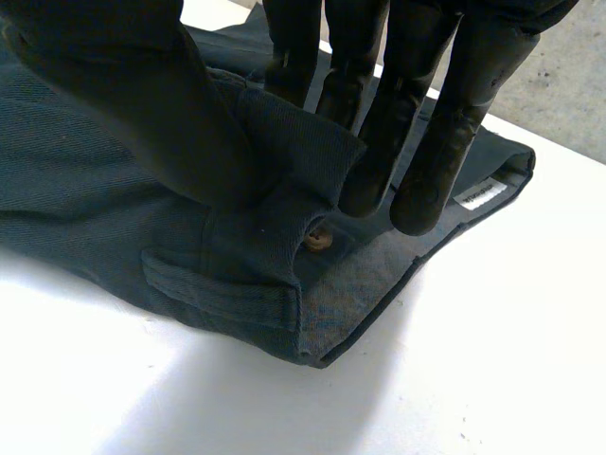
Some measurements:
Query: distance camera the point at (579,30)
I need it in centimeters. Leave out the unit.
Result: 49.5
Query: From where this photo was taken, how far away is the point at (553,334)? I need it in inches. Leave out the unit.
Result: 7.5
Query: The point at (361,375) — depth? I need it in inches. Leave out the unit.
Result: 5.7
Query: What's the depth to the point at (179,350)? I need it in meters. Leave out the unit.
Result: 0.133
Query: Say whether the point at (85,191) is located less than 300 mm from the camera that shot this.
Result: yes
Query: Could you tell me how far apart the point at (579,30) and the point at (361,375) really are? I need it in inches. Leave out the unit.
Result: 23.2
